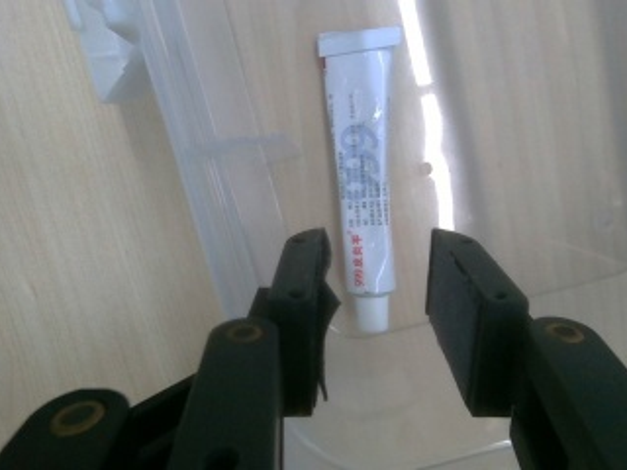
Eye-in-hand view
depth from camera for the small white squeeze tube at <361, 167> -> ~18 centimeters.
How far is pixel <91, 282> to the small white squeeze tube at <361, 167>? -> ~14 centimeters.
How far into the scene is pixel <355, 294>, counting from the camera? -> ~18 centimeters.
